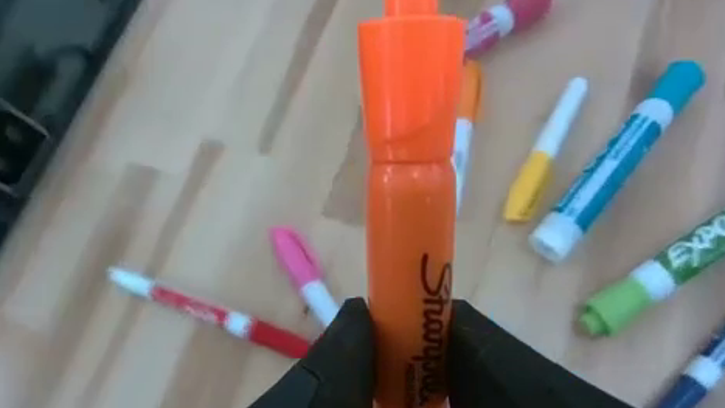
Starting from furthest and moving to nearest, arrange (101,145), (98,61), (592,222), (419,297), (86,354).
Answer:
(98,61) → (101,145) → (86,354) → (592,222) → (419,297)

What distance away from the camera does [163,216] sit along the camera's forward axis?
0.930 ft

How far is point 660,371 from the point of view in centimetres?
20.8

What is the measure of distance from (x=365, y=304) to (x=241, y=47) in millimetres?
260

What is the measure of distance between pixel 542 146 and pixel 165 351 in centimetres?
21.5

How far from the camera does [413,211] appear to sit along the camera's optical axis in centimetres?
8.3

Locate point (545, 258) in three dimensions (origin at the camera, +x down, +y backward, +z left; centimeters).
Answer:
(2.6, -23.5, -8.6)

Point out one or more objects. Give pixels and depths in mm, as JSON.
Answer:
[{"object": "orange marker", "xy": [407, 259], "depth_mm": 85}]

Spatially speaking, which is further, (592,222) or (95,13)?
(95,13)

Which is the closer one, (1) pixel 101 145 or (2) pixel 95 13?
(1) pixel 101 145

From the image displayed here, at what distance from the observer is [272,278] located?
0.257 metres

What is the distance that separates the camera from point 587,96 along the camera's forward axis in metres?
0.262

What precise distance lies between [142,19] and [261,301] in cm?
22.2

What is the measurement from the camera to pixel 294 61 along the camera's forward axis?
1.009 ft

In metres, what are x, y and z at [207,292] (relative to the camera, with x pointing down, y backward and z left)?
(0.046, -0.260, 0.081)

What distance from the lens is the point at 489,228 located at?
0.245m

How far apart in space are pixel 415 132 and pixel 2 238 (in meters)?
0.316

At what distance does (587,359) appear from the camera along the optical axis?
21.5 centimetres
